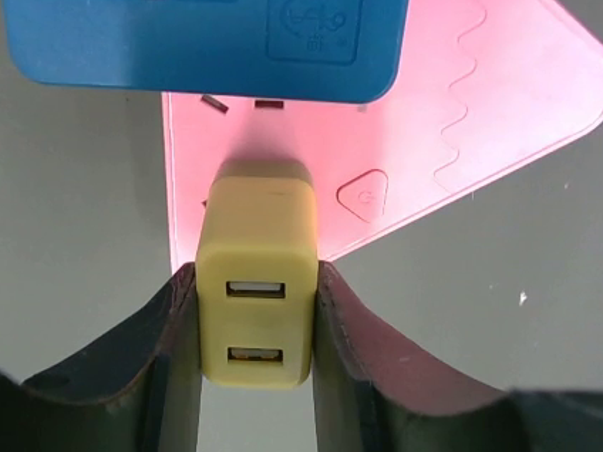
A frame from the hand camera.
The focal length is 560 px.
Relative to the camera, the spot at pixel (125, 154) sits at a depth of 0.172 metres.
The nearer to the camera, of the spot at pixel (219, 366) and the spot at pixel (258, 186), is the spot at pixel (219, 366).
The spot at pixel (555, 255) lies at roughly 0.224 metres from the camera.
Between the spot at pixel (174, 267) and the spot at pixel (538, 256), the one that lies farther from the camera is the spot at pixel (538, 256).
